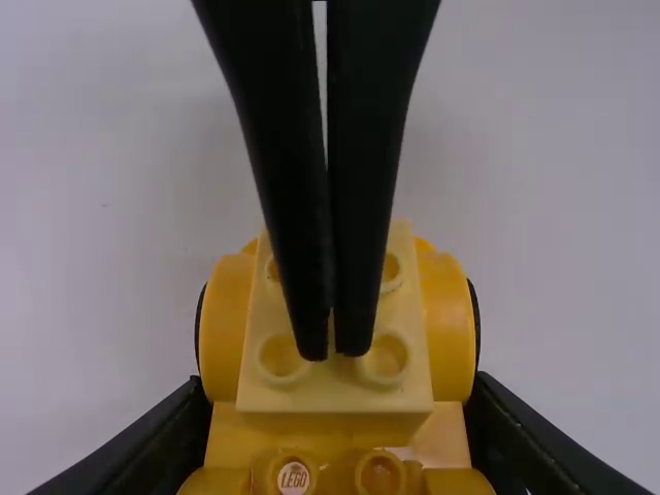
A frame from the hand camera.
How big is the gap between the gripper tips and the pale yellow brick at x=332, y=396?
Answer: approx. 2.9 cm
